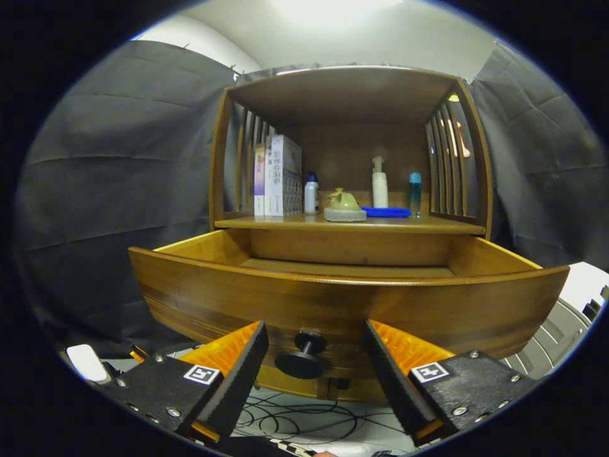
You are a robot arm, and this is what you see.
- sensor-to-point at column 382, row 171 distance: 0.63 m
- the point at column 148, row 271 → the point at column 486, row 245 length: 0.50 m
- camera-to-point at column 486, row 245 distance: 0.23 m
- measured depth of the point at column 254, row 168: 0.56 m
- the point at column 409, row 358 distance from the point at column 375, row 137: 0.72 m
